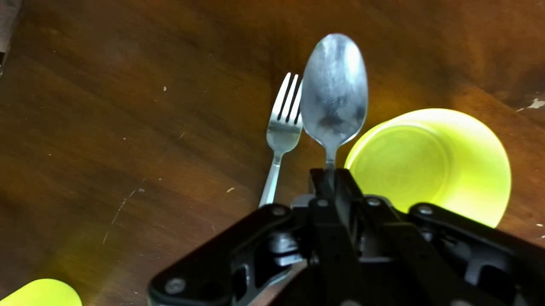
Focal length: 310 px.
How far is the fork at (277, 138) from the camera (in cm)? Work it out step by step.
Physical size ≈ 2.6 cm
Edges: (266, 136), (296, 144)
Apparent size = sqrt((296 - 266)^2 + (144 - 136)^2) = 31 px
Distance = focal length * physical size / apparent size = 310 * 2.6 / 31 = 26.0 cm
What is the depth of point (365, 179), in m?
0.27
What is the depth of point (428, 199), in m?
0.28
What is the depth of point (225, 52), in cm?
24.3
